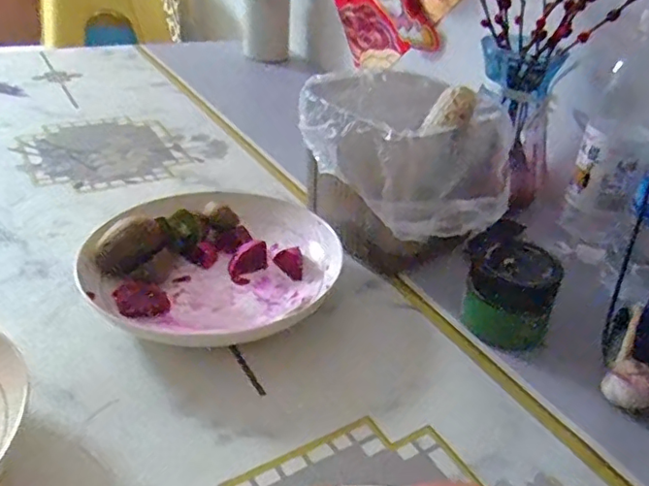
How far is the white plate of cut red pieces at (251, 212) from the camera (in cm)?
50.7
